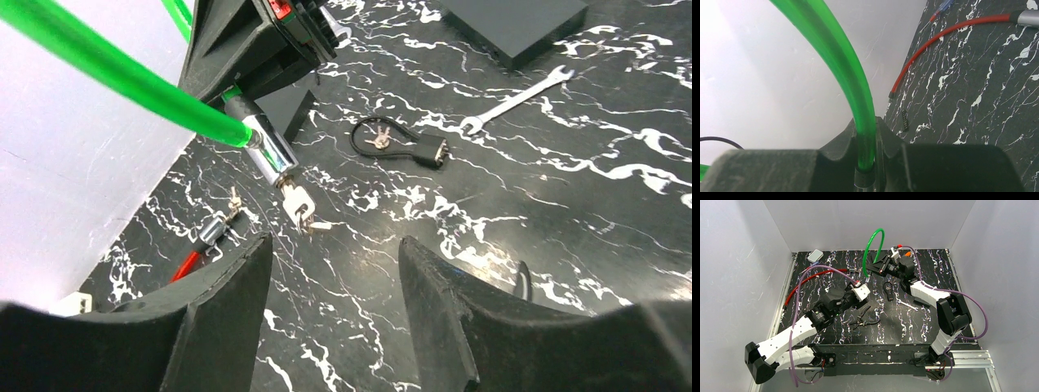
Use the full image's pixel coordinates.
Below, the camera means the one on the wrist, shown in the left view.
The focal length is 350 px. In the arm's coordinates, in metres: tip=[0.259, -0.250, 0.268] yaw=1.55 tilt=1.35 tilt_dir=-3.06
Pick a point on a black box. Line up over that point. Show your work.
Black box: pixel (514, 28)
Spot straight below the gripper: (435, 317)
Gap right in the image ≈ 0.139 m
Gap up in the image ≈ 0.327 m
Image right, in the arm's axes = (cos(yaw), sin(yaw)) = (cos(1.55), sin(1.55)) = (0.021, 1.000)
Image up, in the arm's axes = (-sin(yaw), cos(yaw)) = (-1.000, 0.021)
Move = gap right × image right + gap up × image up = 0.139 × (0.021, 1.000) + 0.327 × (-1.000, 0.021) = (-0.324, 0.146) m
Goal = tip + move = (0.259, -0.250) + (-0.324, 0.146) = (-0.065, -0.104) m
Length of the move = √((-0.324)² + 0.146²) = 0.355 m
Lined up before the move (within 0.02 m)? 0.355 ≥ 0.02, so no
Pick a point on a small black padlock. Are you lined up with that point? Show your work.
Small black padlock: pixel (429, 150)
Spot straight below the gripper: (435, 317)
Gap right in the image ≈ 0.017 m
Gap up in the image ≈ 0.185 m
Image right, in the arm's axes = (cos(yaw), sin(yaw)) = (cos(1.55), sin(1.55)) = (0.021, 1.000)
Image up, in the arm's axes = (-sin(yaw), cos(yaw)) = (-1.000, 0.021)
Move = gap right × image right + gap up × image up = 0.017 × (0.021, 1.000) + 0.185 × (-1.000, 0.021) = (-0.185, 0.021) m
Goal = tip + move = (0.259, -0.250) + (-0.185, 0.021) = (0.074, -0.229) m
Length of the move = √((-0.185)² + 0.021²) = 0.186 m
Lined up (within 0.02 m)? 0.186 ≥ 0.02, so no
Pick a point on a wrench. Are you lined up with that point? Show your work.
Wrench: pixel (514, 98)
Spot straight below the gripper: (435, 317)
Gap right in the image ≈ 0.122 m
Gap up in the image ≈ 0.242 m
Image right, in the arm's axes = (cos(yaw), sin(yaw)) = (cos(1.55), sin(1.55)) = (0.021, 1.000)
Image up, in the arm's axes = (-sin(yaw), cos(yaw)) = (-1.000, 0.021)
Move = gap right × image right + gap up × image up = 0.122 × (0.021, 1.000) + 0.242 × (-1.000, 0.021) = (-0.239, 0.127) m
Goal = tip + move = (0.259, -0.250) + (-0.239, 0.127) = (0.020, -0.123) m
Length of the move = √((-0.239)² + 0.127²) = 0.271 m
Lined up (within 0.02 m)? 0.271 ≥ 0.02, so no
